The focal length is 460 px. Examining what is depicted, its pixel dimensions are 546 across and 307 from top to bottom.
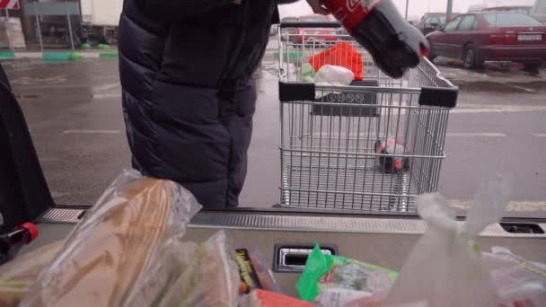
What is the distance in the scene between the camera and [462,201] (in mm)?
3375

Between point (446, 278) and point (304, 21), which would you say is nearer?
point (446, 278)

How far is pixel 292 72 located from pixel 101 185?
7.06 feet

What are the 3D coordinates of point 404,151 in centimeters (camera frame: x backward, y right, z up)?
(-191, 54, 1)

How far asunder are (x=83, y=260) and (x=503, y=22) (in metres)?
11.4

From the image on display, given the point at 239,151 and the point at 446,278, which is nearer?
the point at 446,278

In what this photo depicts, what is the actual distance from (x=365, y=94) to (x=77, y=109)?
5469 millimetres

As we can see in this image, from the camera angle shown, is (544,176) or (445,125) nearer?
(445,125)

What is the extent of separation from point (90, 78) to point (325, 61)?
8188mm

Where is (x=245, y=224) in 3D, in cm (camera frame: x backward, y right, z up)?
(-128, -8, -20)

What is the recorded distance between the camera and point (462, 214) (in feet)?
4.54

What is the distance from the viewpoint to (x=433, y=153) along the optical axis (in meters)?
1.83

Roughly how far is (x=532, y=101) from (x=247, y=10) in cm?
700

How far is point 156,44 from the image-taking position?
1254 millimetres

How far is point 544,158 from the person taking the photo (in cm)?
429

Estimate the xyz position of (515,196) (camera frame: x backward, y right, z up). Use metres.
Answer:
(-3.46, 1.81, -0.32)

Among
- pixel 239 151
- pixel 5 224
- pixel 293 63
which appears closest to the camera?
pixel 5 224

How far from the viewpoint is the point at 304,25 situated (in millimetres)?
2084

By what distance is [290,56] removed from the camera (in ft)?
8.20

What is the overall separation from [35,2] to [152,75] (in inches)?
664

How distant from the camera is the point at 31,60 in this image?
12773 mm

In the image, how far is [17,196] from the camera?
49.4 inches

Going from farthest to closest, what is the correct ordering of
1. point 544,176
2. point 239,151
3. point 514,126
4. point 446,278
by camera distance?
point 514,126 → point 544,176 → point 239,151 → point 446,278
